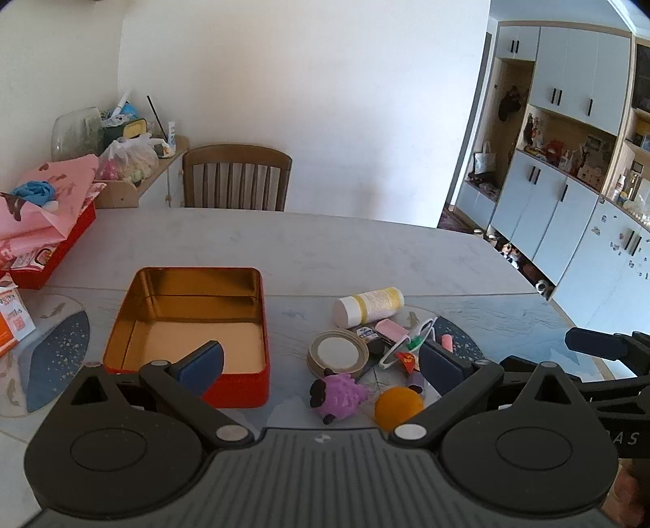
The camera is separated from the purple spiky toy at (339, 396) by 11.6 in.
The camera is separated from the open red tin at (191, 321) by 15.9 in.
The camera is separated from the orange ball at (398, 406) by 11.3 in.
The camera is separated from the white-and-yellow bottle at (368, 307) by 16.7 in.
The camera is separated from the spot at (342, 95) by 44.2 in.
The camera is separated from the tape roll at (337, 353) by 14.6 in.
